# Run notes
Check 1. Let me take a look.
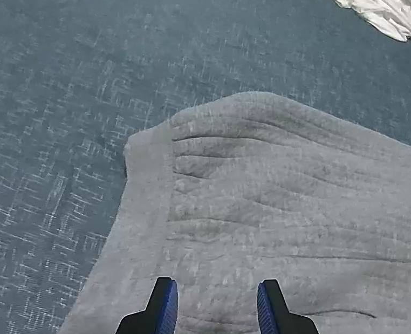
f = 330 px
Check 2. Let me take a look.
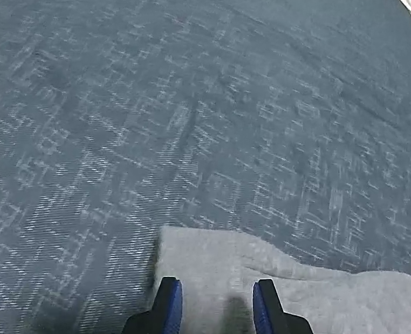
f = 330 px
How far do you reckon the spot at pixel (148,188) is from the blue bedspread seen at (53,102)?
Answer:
3.6 in
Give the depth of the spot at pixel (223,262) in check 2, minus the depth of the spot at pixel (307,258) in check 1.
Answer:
-2.0 in
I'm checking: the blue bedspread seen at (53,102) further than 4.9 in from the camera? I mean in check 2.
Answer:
yes
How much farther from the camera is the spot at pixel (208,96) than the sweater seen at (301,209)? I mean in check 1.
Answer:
3.9 in
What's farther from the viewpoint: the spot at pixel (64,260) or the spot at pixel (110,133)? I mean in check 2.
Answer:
the spot at pixel (110,133)
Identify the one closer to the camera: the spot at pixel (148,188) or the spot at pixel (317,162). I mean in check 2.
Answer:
the spot at pixel (148,188)
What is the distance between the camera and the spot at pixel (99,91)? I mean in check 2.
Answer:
8.9 in
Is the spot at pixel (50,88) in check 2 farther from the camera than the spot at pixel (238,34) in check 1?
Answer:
no
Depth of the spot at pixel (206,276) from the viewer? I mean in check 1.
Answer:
7.6 in
